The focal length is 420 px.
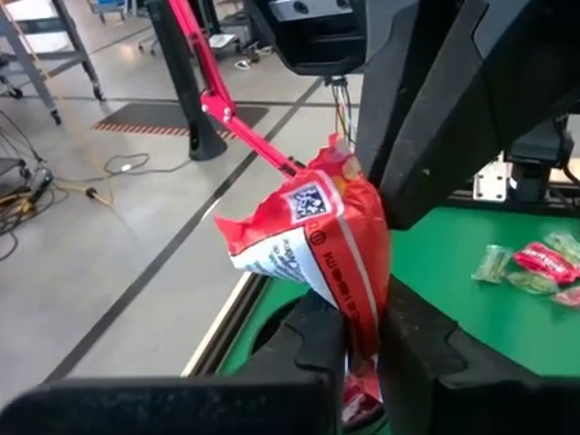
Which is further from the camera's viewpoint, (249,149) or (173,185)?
(249,149)

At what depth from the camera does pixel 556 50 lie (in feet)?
0.326

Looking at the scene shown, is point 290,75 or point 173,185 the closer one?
point 173,185

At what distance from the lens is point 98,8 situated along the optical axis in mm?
6355

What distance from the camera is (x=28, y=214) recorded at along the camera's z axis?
104.47 inches

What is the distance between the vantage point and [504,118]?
0.092m

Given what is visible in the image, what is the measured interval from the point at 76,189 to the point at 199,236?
3.798 ft

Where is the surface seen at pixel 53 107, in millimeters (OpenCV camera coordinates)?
(-2074, -971, 3791)

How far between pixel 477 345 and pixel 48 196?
3155mm

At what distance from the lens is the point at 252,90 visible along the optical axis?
3704 millimetres

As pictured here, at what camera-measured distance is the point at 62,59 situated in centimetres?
375.9

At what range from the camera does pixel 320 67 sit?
17.8cm

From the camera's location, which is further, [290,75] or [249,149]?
[290,75]

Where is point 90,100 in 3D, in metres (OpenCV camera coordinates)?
(-1.913, -1.125, 4.133)

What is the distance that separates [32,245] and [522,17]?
2730mm

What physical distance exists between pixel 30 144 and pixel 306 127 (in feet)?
7.314

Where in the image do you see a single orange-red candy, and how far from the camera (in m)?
(320, 245), 0.078 m

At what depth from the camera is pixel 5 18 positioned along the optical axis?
3.263 metres
